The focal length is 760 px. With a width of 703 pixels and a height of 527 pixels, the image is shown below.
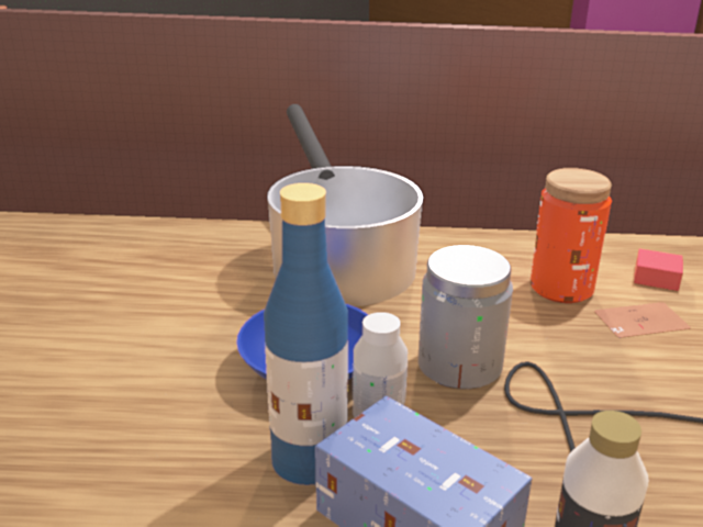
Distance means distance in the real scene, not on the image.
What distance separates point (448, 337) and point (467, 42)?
1.976ft

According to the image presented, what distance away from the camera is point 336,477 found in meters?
0.531

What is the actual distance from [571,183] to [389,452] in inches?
15.19

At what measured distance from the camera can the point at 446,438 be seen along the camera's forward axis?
542 millimetres

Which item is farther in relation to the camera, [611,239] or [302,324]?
[611,239]

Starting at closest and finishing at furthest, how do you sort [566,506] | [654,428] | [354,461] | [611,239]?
[566,506] → [354,461] → [654,428] → [611,239]

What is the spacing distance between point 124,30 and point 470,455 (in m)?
0.882

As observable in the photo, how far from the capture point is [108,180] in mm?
1257

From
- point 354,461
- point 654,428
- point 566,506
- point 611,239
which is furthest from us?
point 611,239

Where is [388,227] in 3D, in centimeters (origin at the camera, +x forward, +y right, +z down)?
(78.6, 3.8, -3.7)

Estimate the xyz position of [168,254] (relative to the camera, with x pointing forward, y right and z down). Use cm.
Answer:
(92.3, -21.8, -1.1)

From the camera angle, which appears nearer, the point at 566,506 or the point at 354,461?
the point at 566,506

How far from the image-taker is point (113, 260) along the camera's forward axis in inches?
35.72

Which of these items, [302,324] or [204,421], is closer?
[302,324]

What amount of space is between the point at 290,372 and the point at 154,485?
149 millimetres

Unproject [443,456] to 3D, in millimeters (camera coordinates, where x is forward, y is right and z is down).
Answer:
(526, 64, 134)

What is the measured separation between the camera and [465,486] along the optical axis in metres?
0.500

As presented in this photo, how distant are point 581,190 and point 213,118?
640 millimetres

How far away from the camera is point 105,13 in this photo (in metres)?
1.142

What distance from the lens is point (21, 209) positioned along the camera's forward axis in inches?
50.87

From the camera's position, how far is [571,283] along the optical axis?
2.654ft

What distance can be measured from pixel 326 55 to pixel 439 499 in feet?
2.627

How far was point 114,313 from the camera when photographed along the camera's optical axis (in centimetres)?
80.5
